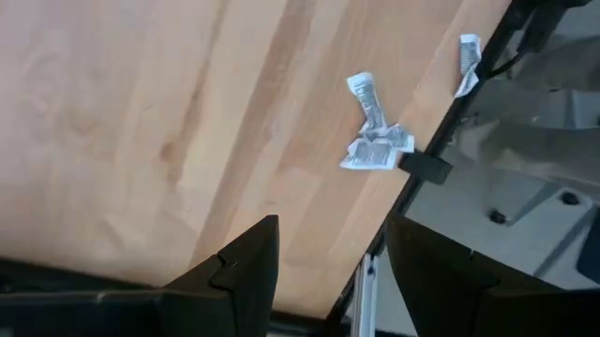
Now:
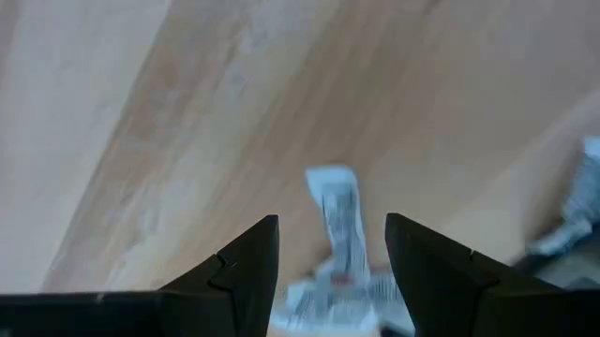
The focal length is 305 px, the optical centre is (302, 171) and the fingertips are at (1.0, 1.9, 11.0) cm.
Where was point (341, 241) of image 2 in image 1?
[369, 110]
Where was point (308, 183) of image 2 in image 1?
[348, 85]
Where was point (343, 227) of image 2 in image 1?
[369, 102]
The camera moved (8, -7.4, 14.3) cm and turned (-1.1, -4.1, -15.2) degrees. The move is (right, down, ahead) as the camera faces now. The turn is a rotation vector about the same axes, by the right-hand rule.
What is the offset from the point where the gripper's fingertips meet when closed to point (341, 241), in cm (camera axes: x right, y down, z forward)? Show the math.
Same point in image 1: (369, 110)
Lens distortion: small
Without the rotation = (369, 110) rotated by (1.1, 4.1, 15.2) degrees = (407, 126)
Parallax in y = 126 − 241 = -115 px
Pixels from centre = 126 − 171 = -45 px
Depth = (focal length × move down − pixels from centre × move ahead) / parallax = (305 × (-7.4) − (-45) × 14.3) / (-115) = (-2257 − (-643.5)) / (-115) = -1613.5 / (-115) = 14.0 cm
Right of the camera = (x − centre x) × depth / focal length = (341 − 302) × 14.0 / 305 = 1.8 cm
Down from the camera = (y − centre y) × depth / focal length = (241 − 171) × 14.0 / 305 = 3.2 cm
Offset = (right, down, depth) − fingertips = (1.8, 3.2, 14.0) − (1.0, 1.9, 11.0) = (0.8, 1.3, 3.0) cm
Would the fingertips close on that exact spot? no
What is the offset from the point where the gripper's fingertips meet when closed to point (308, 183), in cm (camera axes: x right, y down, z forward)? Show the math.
Same point in image 1: (348, 85)
Lens distortion: small
Without the rotation = (348, 85) rotated by (1.1, 4.1, 15.2) degrees = (393, 96)
Parallax in y = 96 − 183 = -87 px
Pixels from centre = 96 − 171 = -75 px
Depth = (focal length × move down − pixels from centre × move ahead) / parallax = (305 × (-7.4) − (-75) × 14.3) / (-87) = (-2257 − (-1072.5)) / (-87) = -1184.5 / (-87) = 13.6 cm
Right of the camera = (x − centre x) × depth / focal length = (308 − 302) × 13.6 / 305 = 0.3 cm
Down from the camera = (y − centre y) × depth / focal length = (183 − 171) × 13.6 / 305 = 0.5 cm
Offset = (right, down, depth) − fingertips = (0.3, 0.5, 13.6) − (1.0, 1.9, 11.0) = (-0.7, -1.4, 2.6) cm
Would the fingertips close on that exact spot? no
